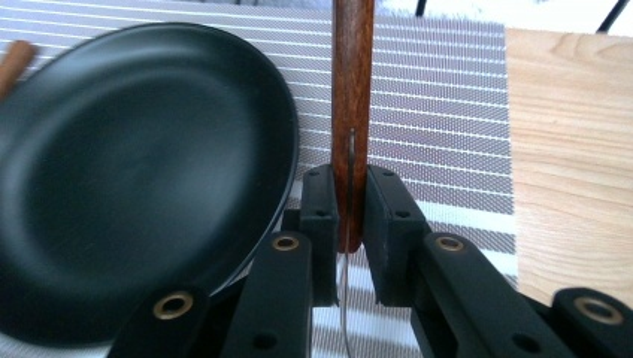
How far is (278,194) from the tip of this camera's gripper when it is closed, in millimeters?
69

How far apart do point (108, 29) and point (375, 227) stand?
307 mm

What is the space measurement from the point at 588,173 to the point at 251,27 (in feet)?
0.837

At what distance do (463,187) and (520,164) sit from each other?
0.038 m

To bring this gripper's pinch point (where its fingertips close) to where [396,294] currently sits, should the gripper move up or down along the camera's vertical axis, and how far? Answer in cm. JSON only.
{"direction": "down", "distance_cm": 2.2}

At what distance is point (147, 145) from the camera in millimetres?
215

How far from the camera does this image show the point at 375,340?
0.165 meters

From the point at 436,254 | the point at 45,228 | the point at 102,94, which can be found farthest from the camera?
the point at 102,94

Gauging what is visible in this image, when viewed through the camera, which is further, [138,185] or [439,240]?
[138,185]

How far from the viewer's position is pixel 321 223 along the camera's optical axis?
7.8cm

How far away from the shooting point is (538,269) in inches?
6.74

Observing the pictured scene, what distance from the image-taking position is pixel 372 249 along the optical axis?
0.302 feet

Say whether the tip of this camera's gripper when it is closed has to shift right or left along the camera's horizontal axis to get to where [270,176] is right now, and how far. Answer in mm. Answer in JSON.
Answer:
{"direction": "left", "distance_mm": 34}

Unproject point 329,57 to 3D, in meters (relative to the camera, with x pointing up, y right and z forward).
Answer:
(0.092, 0.010, 0.241)

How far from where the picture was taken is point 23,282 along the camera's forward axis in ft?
0.580

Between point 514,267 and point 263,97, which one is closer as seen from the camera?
point 514,267

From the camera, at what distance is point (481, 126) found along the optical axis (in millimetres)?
208

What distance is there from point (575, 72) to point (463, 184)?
11.8 centimetres

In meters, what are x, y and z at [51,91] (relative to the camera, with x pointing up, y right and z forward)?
(0.062, -0.186, 0.227)

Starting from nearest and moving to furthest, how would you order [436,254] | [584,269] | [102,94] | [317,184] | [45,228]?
[436,254] → [317,184] → [584,269] → [45,228] → [102,94]

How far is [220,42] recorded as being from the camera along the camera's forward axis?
0.734 feet

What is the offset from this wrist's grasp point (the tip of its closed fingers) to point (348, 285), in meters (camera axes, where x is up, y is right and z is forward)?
(-0.050, 0.009, 0.065)

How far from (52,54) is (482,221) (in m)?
0.354

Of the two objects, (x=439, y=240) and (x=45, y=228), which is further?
(x=45, y=228)

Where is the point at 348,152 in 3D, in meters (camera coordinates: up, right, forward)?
(0.008, 0.010, 0.095)

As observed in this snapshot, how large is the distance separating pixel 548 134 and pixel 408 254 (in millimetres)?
179

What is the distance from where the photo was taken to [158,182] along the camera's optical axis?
203mm
